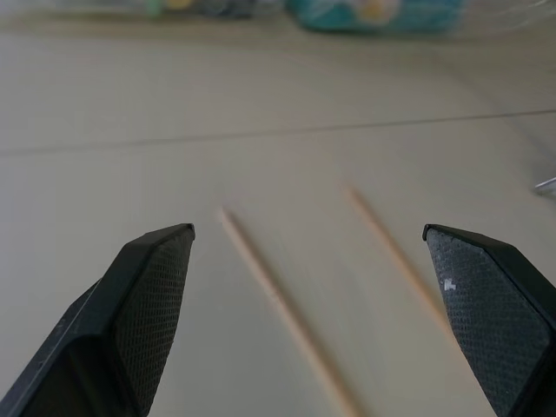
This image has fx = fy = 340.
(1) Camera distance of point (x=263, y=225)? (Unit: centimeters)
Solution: That's 22.2 centimeters.
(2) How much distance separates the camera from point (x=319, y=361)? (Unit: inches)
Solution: It's 6.7 inches away.
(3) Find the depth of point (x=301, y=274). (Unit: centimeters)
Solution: Roughly 20.1 centimeters.
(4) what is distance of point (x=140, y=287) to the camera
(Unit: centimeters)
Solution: 6.7 centimeters from the camera.
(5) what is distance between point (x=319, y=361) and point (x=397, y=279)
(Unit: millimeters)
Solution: I get 71 millimeters.
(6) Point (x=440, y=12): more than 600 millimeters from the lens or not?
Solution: No
